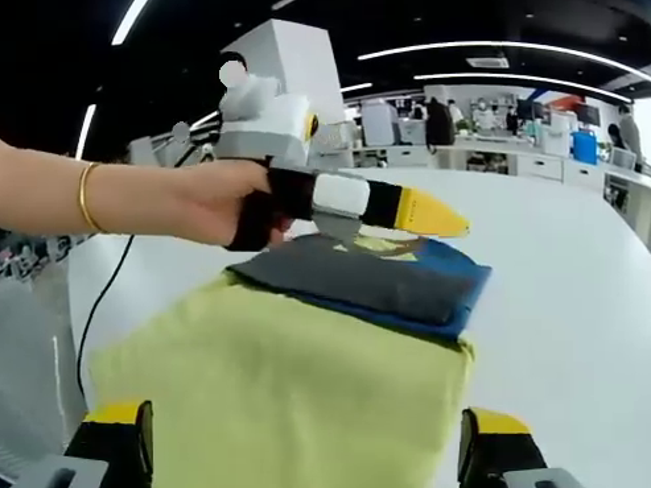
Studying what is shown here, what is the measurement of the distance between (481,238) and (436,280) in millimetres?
170

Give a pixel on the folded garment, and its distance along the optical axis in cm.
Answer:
(370, 281), 32.2 cm

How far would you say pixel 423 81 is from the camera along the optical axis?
207.03 inches

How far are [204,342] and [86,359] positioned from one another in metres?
0.191

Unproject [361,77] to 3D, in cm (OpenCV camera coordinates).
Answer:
(82.3, -361.1, 522.4)

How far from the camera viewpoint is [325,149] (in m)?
2.847

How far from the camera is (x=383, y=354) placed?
0.713 ft

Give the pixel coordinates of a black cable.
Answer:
(98, 301)

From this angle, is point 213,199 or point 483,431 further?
point 213,199

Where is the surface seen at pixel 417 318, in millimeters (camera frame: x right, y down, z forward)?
(88, 68, 246)

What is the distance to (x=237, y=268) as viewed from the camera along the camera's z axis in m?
0.394

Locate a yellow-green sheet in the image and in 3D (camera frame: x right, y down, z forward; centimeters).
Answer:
(277, 397), at (-3.5, 11.7, 18.8)

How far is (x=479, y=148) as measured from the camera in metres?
2.048

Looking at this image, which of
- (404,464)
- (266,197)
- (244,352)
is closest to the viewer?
(404,464)

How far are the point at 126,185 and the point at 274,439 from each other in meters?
0.207

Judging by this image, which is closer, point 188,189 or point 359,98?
point 188,189

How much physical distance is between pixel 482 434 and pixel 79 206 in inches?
10.52

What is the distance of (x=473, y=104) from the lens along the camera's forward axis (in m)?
4.617

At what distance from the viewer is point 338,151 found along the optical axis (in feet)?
8.876

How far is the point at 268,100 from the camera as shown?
0.605 ft
